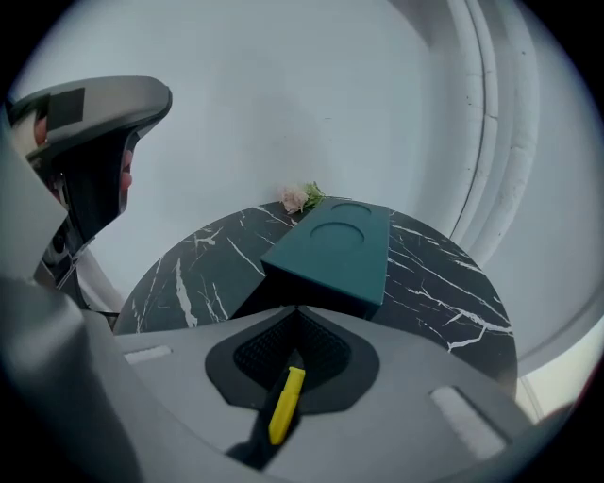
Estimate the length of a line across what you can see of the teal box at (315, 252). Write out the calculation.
Real span ≈ 14.4 cm
Opposite edges: (274, 245), (386, 264)
Span in pixels = √((386 - 274)² + (264 - 245)²) = 114 px
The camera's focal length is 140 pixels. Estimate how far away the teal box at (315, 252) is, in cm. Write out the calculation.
Distance = focal length · real span / span in pixels = 140 · 14.4 / 114 = 17.7 cm
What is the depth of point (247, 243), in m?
0.322
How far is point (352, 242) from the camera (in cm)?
18.9
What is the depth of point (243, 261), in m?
0.273
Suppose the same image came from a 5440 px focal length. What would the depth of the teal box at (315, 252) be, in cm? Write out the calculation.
Distance = focal length · real span / span in pixels = 5440 · 14.4 / 114 = 687.2 cm
